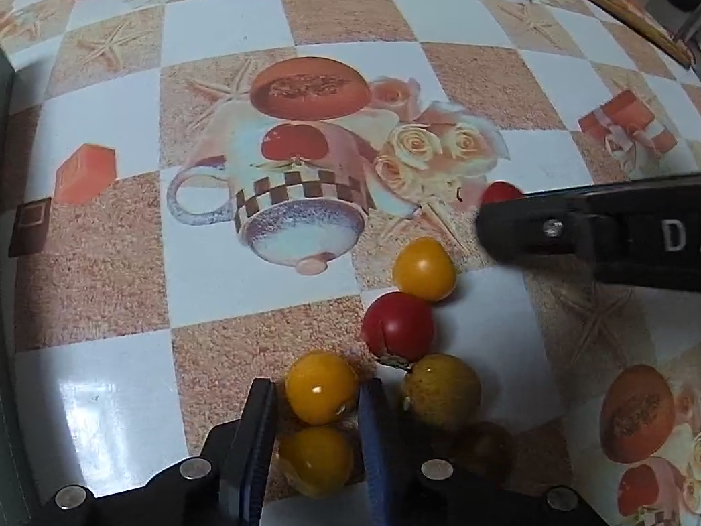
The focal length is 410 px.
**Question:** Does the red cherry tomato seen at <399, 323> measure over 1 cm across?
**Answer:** yes

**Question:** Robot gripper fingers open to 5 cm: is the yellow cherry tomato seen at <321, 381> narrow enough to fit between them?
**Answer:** yes

